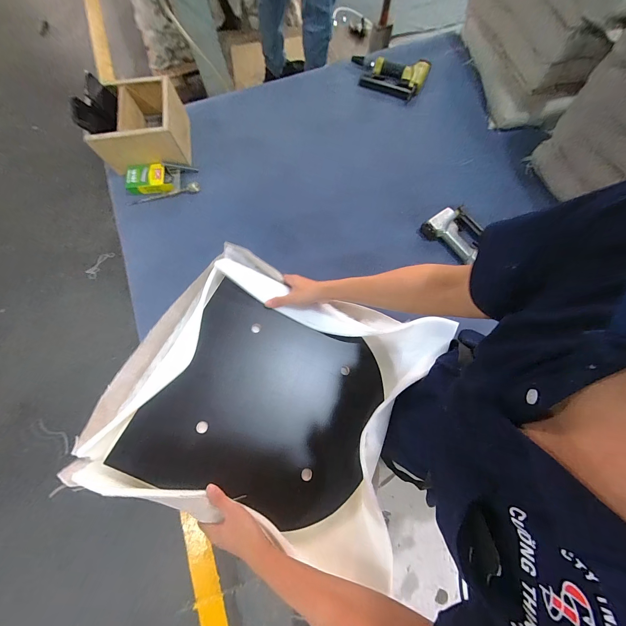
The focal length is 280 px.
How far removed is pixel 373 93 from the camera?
0.89 meters

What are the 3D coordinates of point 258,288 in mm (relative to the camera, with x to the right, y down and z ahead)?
(-124, -55, 627)

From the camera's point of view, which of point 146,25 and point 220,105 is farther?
point 146,25

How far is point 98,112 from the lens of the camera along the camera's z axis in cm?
73.6

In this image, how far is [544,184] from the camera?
778 mm

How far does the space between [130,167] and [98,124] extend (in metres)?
0.12

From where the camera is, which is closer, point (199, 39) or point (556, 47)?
point (556, 47)

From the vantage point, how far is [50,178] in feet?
6.12

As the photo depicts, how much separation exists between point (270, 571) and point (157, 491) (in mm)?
220

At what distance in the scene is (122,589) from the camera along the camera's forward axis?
1180 millimetres

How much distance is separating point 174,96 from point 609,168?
1161mm

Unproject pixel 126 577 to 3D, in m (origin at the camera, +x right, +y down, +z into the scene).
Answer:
(-0.804, 1.140, 1.192)

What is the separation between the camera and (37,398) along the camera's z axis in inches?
56.39

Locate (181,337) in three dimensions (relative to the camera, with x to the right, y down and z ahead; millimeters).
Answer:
(-277, 52, 584)

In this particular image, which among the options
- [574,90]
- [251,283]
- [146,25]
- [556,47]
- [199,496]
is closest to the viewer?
[199,496]

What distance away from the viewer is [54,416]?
1430mm

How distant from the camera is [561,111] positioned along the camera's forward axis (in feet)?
2.53

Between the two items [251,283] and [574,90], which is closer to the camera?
[251,283]

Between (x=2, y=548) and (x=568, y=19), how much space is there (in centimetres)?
260.9

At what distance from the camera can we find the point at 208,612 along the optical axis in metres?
1.22

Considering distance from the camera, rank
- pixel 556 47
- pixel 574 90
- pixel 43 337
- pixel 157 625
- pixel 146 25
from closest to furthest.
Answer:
pixel 556 47 < pixel 574 90 < pixel 157 625 < pixel 43 337 < pixel 146 25

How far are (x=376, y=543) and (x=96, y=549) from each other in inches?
55.34

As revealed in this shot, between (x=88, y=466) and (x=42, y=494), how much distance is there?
1.31 m
